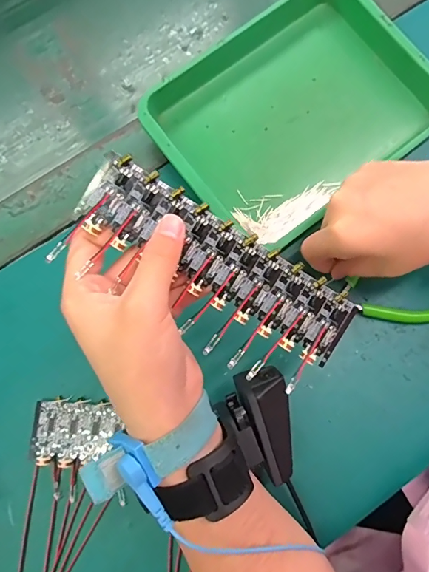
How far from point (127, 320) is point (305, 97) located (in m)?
0.259

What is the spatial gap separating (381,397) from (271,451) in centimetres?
10.9

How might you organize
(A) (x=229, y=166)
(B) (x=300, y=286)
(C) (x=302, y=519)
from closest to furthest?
(B) (x=300, y=286)
(C) (x=302, y=519)
(A) (x=229, y=166)

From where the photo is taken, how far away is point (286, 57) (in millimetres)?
359

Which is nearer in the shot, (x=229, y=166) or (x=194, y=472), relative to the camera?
(x=194, y=472)

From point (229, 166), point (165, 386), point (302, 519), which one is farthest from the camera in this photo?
point (229, 166)

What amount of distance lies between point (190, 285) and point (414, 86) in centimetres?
26.7

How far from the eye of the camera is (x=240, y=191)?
34.1cm

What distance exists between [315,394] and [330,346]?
0.254 ft

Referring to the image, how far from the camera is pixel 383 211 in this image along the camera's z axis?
245mm

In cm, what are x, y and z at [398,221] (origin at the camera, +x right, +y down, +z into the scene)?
(10.8, -3.8, 24.2)

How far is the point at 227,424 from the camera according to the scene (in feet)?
0.798

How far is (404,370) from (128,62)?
0.351 metres

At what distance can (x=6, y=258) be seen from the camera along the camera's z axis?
33.8cm

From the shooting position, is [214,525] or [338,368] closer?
[214,525]

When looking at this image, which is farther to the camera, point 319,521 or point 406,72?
point 406,72

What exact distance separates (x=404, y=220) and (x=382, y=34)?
0.198 meters

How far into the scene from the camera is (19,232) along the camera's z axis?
1.122 feet

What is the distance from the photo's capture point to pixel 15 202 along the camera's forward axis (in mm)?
348

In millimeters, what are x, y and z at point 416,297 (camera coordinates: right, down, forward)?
(158, 9, 321)

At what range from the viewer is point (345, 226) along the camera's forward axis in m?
0.254

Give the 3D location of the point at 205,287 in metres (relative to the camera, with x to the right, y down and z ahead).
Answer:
(-0.005, 0.001, 0.236)

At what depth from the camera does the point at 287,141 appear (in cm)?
34.7
